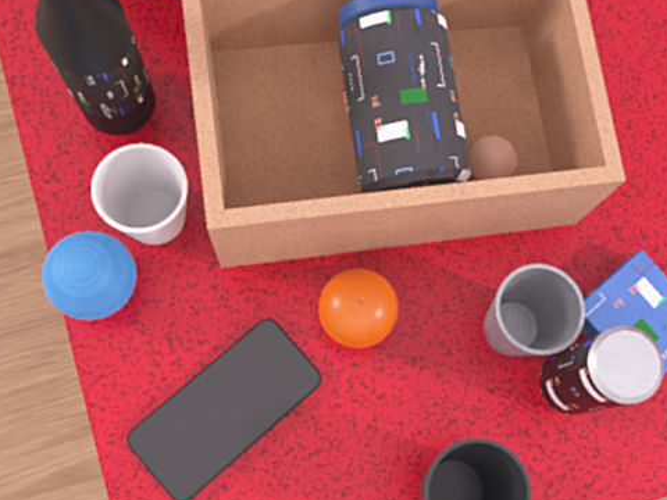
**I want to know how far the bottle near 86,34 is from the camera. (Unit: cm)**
59.7

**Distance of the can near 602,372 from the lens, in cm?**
58.3

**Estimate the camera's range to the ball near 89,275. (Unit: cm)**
65.4

